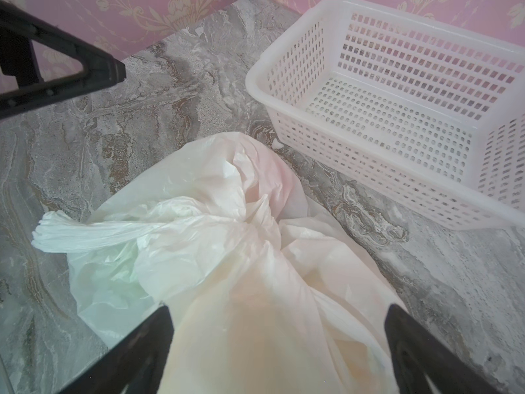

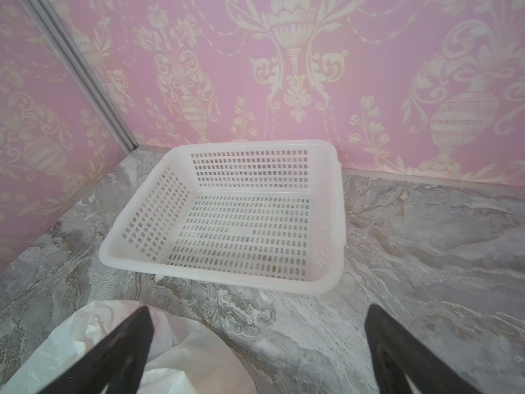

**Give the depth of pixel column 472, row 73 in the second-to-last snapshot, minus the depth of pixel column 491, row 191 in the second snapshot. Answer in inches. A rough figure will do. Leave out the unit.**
-4

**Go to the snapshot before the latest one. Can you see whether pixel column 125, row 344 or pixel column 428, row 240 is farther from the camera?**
pixel column 428, row 240

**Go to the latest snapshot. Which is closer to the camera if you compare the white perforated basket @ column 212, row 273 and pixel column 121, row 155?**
white perforated basket @ column 212, row 273

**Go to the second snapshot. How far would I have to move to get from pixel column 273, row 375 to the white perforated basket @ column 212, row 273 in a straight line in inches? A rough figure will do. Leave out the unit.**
6

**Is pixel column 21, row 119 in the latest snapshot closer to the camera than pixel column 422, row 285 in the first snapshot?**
no

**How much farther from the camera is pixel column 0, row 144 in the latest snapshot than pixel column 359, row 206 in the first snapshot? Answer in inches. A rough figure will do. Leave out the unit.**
8

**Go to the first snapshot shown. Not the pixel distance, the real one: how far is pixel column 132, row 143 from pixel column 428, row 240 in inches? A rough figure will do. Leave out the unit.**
18

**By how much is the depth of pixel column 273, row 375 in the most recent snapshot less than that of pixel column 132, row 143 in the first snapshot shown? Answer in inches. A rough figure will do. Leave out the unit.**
3

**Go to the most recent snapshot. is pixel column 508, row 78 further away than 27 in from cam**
no

